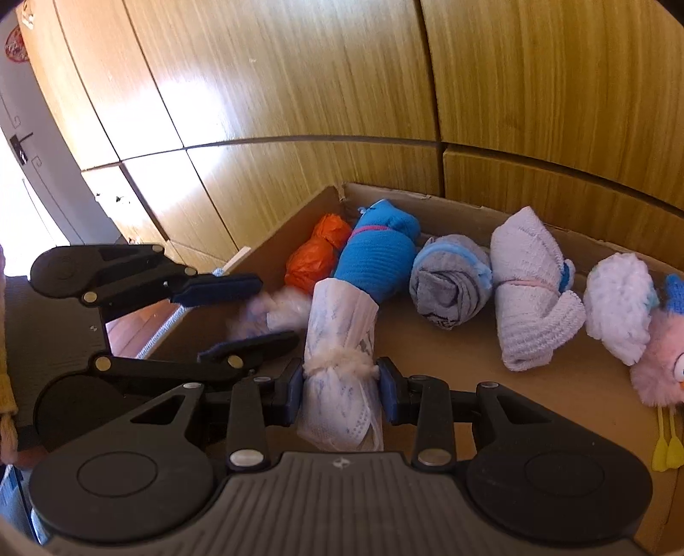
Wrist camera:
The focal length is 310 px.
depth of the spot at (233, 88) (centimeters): 23.7
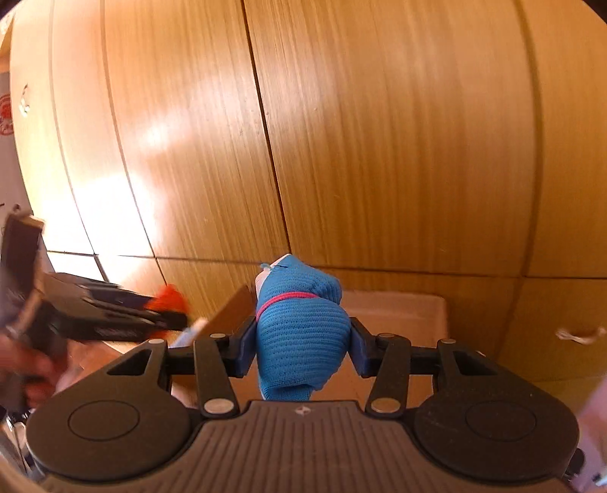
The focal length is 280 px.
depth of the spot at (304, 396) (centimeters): 11.3
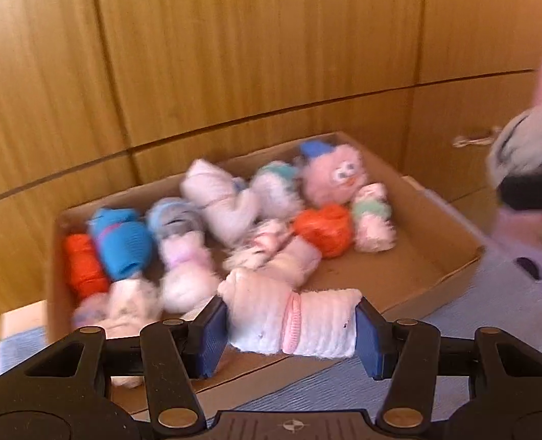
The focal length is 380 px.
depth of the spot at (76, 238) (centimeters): 33.7
